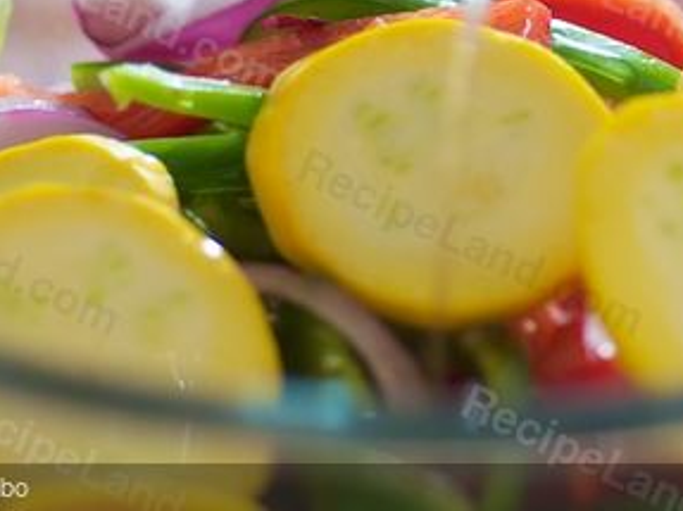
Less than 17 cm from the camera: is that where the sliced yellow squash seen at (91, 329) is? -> no
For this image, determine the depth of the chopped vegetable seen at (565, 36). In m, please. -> 0.41 m
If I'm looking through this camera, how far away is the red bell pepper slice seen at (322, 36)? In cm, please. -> 42 cm
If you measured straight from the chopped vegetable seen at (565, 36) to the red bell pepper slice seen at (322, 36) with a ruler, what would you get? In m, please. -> 0.04 m
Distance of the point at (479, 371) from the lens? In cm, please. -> 35 cm
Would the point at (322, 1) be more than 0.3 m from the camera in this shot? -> yes
